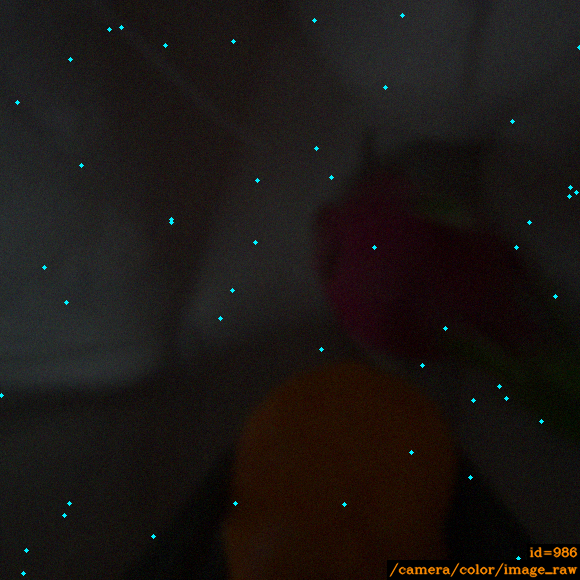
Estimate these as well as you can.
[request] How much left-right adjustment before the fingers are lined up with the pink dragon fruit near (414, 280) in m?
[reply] Right: 0.035 m
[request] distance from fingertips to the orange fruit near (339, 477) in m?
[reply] 0.027 m
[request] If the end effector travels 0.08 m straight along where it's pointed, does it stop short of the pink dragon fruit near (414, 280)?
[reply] No
